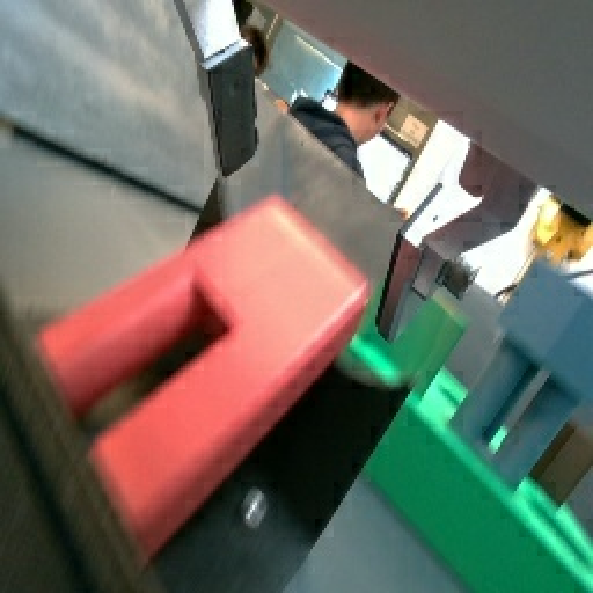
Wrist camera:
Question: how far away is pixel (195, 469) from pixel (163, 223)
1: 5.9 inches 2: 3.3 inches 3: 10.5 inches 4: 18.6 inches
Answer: 3

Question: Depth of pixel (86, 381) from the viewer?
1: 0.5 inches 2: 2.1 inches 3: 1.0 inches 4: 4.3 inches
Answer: 4

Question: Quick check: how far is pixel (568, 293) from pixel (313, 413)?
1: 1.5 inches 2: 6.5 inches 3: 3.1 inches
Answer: 2

